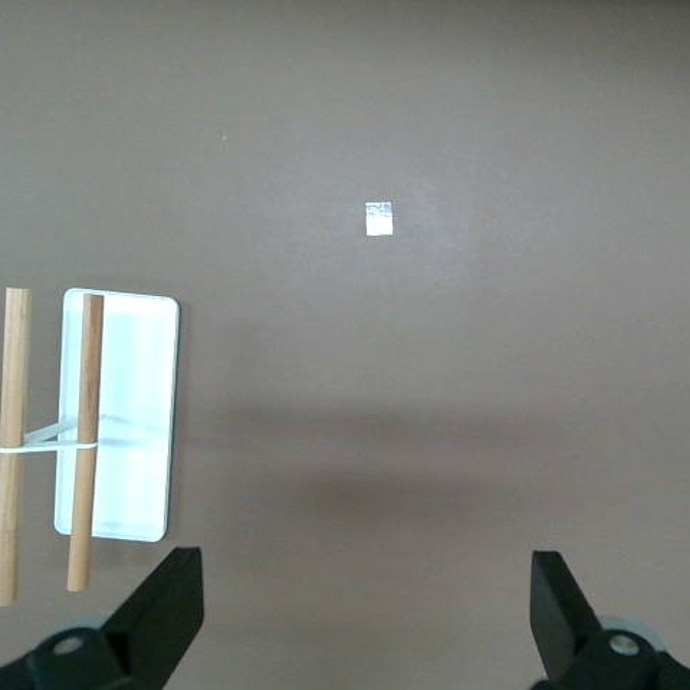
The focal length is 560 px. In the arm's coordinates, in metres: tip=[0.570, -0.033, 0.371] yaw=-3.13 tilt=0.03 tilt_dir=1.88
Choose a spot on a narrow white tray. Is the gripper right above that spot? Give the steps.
Narrow white tray: pixel (138, 322)
Going straight down, the gripper lands at: (390, 369)
Gap right in the image ≈ -0.239 m
Gap up in the image ≈ 0.051 m
Image right, in the arm's axes = (cos(yaw), sin(yaw)) = (cos(-3.13), sin(-3.13)) = (-1.000, -0.012)
Image up, in the arm's axes = (-sin(yaw), cos(yaw)) = (0.012, -1.000)
Move = gap right * image right + gap up * image up = -0.239 * (-1.000, -0.012) + 0.051 * (0.012, -1.000) = (0.240, -0.048) m
Goal = tip + move = (0.570, -0.033) + (0.240, -0.048) = (0.810, -0.081) m
Distance to move = sqrt(0.240^2 + (-0.048)^2) = 0.245 m
Lined up (within 0.02 m)? 0.245 >= 0.02, so no
